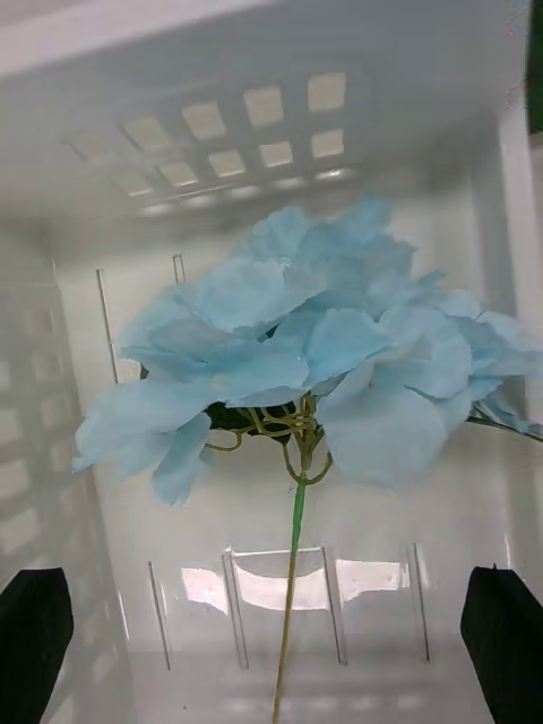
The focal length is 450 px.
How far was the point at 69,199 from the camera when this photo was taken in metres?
0.23

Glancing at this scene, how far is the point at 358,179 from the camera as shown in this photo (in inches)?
9.19

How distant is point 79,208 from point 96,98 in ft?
0.29

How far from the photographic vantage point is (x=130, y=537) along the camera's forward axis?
0.27 metres

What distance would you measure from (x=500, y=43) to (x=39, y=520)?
0.29 metres

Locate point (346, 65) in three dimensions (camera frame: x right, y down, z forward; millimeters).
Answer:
(28, -107, 159)

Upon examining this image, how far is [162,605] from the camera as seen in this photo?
271mm

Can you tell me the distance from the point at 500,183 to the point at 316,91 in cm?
9.6

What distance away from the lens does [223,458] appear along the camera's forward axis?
25.7 centimetres

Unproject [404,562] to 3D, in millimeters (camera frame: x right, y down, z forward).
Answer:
(76, 113, 248)

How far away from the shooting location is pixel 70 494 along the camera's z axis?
24.6cm

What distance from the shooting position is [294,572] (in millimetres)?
258

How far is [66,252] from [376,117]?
0.18 m

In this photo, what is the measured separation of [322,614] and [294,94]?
0.27 metres

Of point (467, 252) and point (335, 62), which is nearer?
point (335, 62)

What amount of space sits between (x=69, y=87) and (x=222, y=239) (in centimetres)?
10.8

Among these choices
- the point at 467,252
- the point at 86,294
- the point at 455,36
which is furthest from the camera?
the point at 86,294

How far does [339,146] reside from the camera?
8.37 inches

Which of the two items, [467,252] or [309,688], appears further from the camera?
[309,688]

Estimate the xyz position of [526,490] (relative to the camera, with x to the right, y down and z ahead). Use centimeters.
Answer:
(13.2, 6.6, 22.5)

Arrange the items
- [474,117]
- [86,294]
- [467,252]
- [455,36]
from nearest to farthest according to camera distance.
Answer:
[455,36] → [474,117] → [467,252] → [86,294]

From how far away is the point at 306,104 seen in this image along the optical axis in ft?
0.58

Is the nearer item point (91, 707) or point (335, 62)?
point (335, 62)
